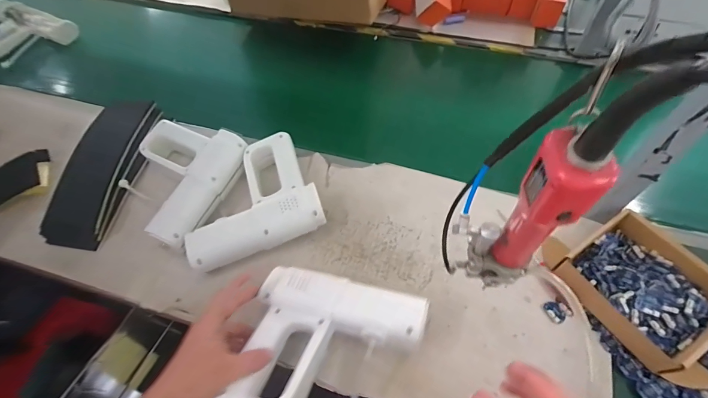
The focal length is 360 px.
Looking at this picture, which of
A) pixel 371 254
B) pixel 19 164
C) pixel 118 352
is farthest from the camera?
pixel 118 352

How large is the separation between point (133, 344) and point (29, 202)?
0.427 m

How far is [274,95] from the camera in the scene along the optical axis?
1.010 metres

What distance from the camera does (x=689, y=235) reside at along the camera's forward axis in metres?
0.574

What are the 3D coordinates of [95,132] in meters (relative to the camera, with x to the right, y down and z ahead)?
(-0.498, -0.127, 0.688)

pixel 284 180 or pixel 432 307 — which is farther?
pixel 284 180

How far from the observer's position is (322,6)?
853mm

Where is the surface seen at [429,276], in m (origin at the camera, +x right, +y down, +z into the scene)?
(0.113, 0.115, 0.533)

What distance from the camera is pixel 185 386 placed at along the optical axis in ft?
1.222

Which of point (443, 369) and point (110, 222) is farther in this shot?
point (110, 222)

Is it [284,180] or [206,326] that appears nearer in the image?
[206,326]

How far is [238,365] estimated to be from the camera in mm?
390

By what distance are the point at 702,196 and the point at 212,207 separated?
1.439 metres

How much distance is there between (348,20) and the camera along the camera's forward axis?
866 millimetres

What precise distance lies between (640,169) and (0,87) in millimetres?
1165

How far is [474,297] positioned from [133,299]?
0.503 m

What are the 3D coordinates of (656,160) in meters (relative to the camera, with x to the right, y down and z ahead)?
(0.371, -0.047, 0.439)

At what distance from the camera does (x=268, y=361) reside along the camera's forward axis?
41.0 cm

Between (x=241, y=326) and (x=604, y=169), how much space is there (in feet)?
1.367

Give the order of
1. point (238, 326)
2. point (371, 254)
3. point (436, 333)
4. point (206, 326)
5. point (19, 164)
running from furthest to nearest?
1. point (19, 164)
2. point (371, 254)
3. point (436, 333)
4. point (238, 326)
5. point (206, 326)

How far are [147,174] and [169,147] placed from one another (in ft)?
0.214

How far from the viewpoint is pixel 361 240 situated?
0.575m

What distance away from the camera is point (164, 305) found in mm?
534
